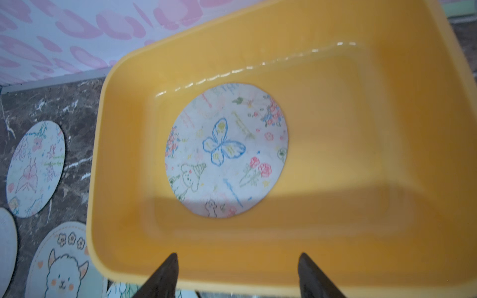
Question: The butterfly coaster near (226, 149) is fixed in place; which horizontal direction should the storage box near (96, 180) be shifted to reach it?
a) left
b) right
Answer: b)

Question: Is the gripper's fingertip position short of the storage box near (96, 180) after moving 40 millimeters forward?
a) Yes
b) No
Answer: a)

